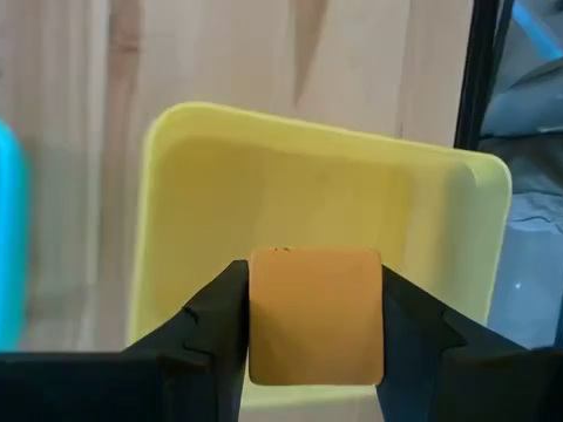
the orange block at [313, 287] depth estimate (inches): 3.3
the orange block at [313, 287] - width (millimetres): 29
